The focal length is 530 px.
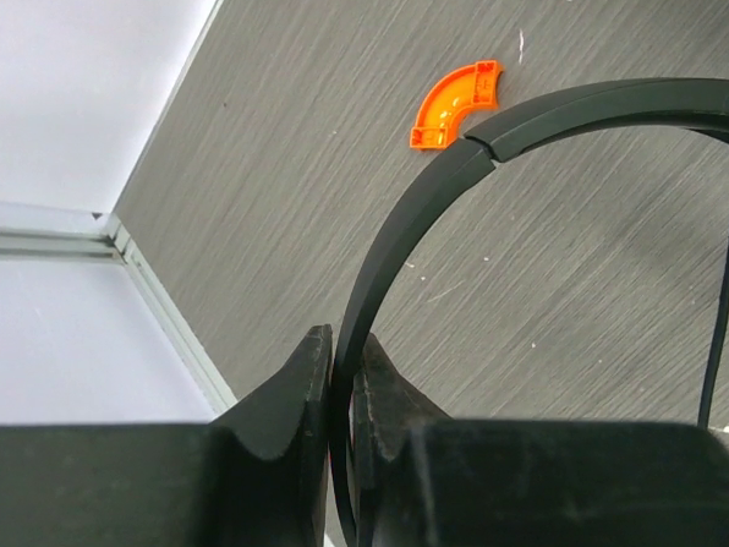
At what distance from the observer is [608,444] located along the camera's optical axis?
0.110ft

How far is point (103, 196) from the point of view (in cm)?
68.4

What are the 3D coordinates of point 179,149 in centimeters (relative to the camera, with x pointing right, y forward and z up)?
(-21.8, 61.3, 14.5)

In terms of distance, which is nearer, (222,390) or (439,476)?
(439,476)

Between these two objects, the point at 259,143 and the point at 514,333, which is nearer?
the point at 514,333

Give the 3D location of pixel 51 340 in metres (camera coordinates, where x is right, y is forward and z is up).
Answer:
(-0.350, 0.578, -0.075)

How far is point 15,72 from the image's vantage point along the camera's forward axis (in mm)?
517

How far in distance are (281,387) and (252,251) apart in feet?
1.513

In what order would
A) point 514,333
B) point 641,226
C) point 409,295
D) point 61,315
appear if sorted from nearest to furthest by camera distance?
point 641,226 < point 514,333 < point 409,295 < point 61,315

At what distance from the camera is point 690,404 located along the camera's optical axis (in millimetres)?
336

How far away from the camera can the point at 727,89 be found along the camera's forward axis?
10.5 centimetres

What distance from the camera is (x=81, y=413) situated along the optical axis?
53.3cm

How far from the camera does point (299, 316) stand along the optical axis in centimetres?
51.1

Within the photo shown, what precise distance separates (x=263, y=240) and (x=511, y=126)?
45.4 cm

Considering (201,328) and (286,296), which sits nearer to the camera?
(286,296)

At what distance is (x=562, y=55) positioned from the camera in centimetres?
37.8

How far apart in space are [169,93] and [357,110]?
28.0 cm

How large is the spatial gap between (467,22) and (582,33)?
9.0cm

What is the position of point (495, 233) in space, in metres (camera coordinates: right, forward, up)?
(0.100, 0.405, 0.031)

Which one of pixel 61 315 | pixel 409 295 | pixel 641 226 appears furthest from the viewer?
pixel 61 315

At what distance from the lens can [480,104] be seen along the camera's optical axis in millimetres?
398

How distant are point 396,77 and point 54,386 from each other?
458mm

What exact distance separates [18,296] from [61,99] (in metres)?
0.229
